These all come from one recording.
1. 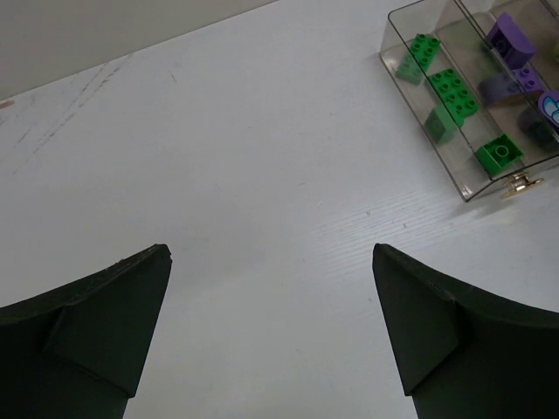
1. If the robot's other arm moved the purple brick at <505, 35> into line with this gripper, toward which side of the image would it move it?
left
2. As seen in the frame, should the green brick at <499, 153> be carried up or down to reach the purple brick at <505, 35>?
up
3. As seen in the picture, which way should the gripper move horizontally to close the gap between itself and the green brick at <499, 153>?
right
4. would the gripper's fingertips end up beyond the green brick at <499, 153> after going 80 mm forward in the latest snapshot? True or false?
false
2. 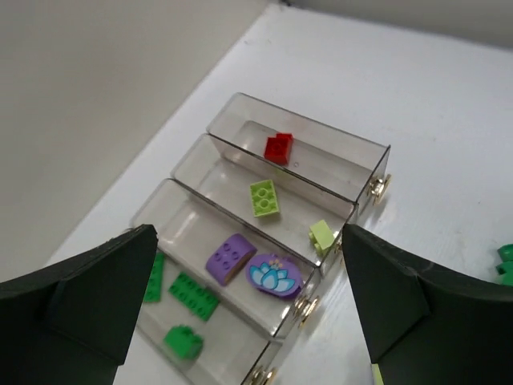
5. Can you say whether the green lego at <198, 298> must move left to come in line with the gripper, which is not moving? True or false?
false
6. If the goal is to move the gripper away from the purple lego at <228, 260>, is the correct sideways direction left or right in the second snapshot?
right
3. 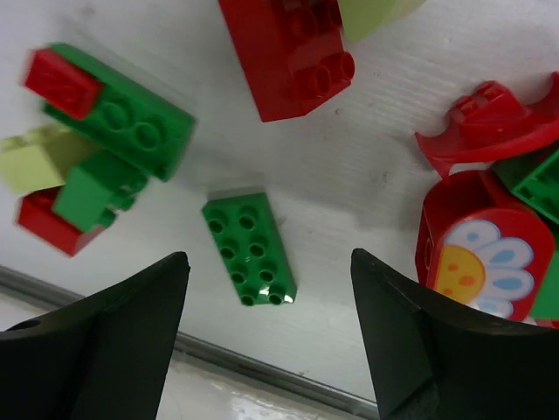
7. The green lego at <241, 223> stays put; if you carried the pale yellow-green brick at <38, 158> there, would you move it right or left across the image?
right
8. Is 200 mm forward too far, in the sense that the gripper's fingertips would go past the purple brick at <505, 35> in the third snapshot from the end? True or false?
false
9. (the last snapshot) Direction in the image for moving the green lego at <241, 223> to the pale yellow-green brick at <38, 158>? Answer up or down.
up
